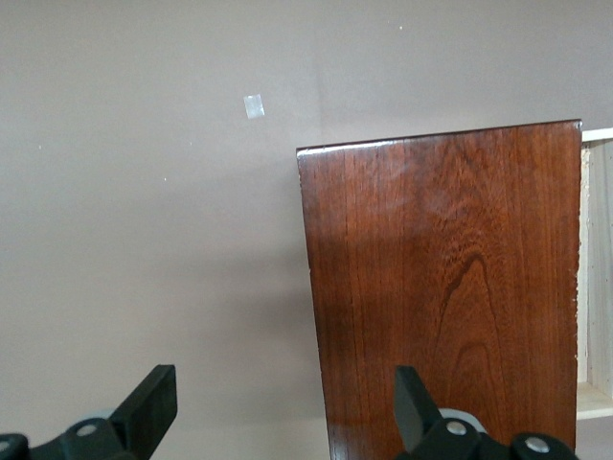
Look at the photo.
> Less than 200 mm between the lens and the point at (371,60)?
nope
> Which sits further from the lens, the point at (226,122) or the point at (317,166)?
The farther one is the point at (226,122).
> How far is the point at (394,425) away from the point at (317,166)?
roughly 273 mm
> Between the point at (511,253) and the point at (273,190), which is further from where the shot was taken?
Farther: the point at (273,190)
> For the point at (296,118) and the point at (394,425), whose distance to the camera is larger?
the point at (296,118)
